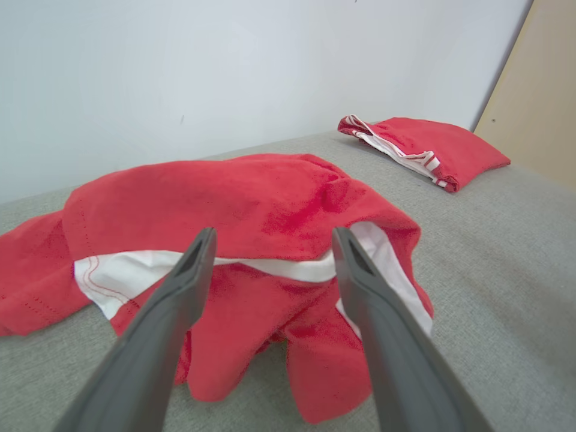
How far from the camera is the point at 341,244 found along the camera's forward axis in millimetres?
96

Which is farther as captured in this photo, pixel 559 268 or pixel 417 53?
pixel 417 53

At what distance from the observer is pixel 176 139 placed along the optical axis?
50.0cm

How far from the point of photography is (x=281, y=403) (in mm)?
155

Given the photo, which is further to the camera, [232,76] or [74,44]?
[232,76]

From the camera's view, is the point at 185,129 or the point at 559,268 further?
the point at 185,129

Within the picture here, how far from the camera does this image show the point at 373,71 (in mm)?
748

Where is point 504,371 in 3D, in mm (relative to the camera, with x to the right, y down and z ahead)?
(146, 105, 204)

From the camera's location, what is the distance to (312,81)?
25.05 inches

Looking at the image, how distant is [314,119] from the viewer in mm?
698

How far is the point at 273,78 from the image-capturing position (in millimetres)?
570

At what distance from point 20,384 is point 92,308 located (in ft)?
0.175

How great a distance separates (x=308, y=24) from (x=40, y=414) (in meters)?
0.657

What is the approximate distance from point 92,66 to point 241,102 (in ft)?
0.827

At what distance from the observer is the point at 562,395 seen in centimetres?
20.0

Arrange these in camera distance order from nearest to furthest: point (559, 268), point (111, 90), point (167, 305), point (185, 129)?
point (167, 305) < point (559, 268) < point (111, 90) < point (185, 129)

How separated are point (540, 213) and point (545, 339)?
249mm

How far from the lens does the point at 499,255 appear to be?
1.022ft

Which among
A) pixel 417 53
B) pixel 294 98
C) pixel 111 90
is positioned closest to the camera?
pixel 111 90

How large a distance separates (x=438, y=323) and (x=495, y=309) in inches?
2.58

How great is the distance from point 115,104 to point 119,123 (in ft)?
0.092

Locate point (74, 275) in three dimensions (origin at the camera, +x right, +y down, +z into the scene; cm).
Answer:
(-13.5, 3.8, 17.4)

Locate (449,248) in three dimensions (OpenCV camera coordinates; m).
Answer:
(0.160, 0.032, 0.301)
